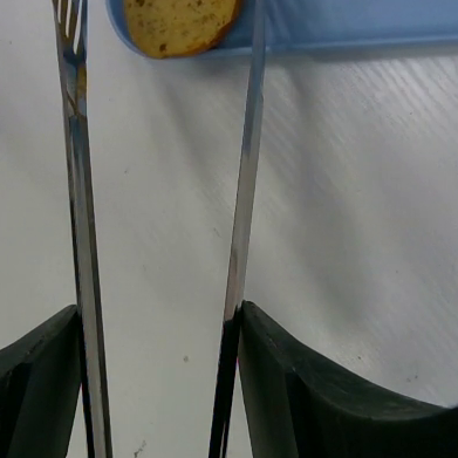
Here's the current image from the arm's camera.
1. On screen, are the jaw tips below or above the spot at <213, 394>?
above
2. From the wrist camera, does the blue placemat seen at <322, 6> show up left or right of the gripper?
right
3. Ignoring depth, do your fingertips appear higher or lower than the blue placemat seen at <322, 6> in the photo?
lower
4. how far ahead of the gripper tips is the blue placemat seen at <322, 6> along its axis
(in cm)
12
